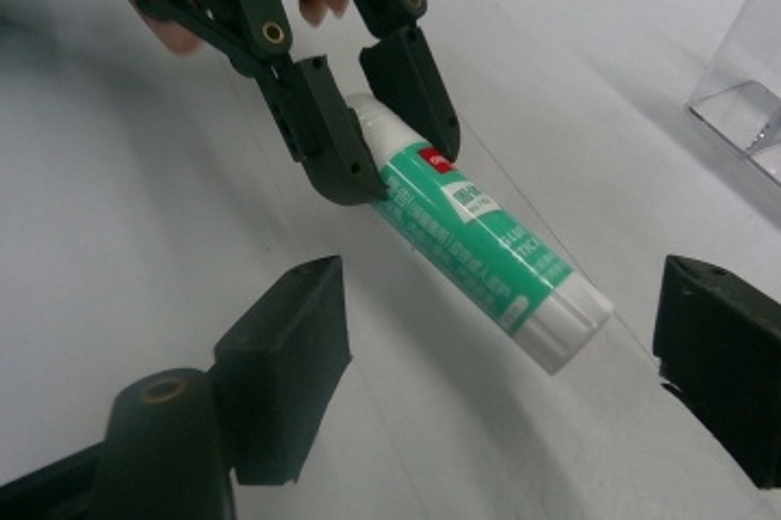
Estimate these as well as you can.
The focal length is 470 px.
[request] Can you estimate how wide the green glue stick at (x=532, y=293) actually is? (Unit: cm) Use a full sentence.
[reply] The width across the green glue stick at (x=532, y=293) works out to 2.4 cm.
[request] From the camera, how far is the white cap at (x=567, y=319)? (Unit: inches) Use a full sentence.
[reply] The camera is separated from the white cap at (x=567, y=319) by 4.5 in.
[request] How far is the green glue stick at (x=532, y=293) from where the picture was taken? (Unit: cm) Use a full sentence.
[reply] Relative to the camera, the green glue stick at (x=532, y=293) sits at a depth of 11.6 cm.
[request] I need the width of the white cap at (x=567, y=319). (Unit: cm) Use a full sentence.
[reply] To fit around the white cap at (x=567, y=319), the fingers should spread 1.4 cm.
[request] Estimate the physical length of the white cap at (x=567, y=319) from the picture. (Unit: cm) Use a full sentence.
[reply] The maximum extent of the white cap at (x=567, y=319) is roughly 2.4 cm.
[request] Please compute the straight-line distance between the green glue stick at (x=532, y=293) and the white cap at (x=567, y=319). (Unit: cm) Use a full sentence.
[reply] The direct distance between the green glue stick at (x=532, y=293) and the white cap at (x=567, y=319) works out to 1.0 cm.
